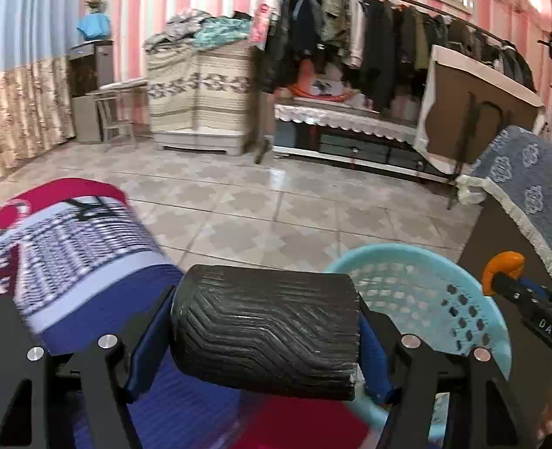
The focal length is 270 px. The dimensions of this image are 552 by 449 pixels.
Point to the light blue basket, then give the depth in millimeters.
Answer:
(472, 292), 278 millimeters

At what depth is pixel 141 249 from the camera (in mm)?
269

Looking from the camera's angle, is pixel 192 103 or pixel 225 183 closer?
pixel 225 183

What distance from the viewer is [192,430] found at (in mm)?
132

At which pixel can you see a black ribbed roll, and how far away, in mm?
(265, 329), 84 mm

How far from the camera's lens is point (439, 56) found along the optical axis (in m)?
1.133

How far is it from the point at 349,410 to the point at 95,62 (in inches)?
109.02

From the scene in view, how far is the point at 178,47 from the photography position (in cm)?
143.9

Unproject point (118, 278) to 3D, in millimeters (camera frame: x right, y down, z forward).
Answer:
(-150, 52, 224)

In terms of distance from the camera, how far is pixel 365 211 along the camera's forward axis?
140.3 cm

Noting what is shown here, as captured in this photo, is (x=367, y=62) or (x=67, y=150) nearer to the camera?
(x=367, y=62)

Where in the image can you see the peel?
(505,263)

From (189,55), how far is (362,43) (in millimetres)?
1122

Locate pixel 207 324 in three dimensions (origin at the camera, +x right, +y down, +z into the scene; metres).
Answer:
(-0.023, 0.035, 0.087)

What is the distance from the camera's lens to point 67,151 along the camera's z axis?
75.70 inches

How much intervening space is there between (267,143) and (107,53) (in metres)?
1.808

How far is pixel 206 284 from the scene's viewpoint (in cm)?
9.5

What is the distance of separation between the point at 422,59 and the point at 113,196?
1754mm

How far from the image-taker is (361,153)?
1815 millimetres

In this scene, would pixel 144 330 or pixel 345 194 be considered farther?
pixel 345 194
